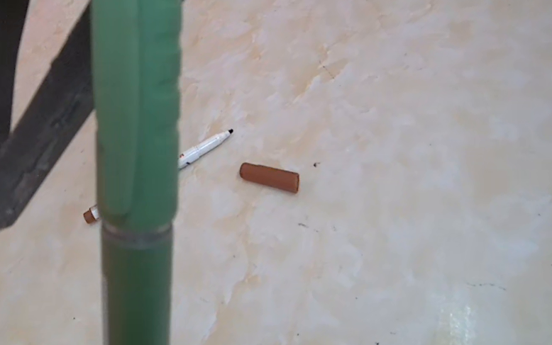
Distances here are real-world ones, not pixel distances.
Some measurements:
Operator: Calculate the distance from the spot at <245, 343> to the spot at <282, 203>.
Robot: 8.9 cm
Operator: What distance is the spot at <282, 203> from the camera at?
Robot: 33.4 cm
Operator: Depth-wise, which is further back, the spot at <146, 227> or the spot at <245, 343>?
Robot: The spot at <245, 343>
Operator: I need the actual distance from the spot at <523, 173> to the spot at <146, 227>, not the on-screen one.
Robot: 29.0 cm
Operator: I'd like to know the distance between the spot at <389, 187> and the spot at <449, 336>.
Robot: 8.6 cm
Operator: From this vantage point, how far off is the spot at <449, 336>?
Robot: 27.2 cm
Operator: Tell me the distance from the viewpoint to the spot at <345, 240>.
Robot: 31.1 cm
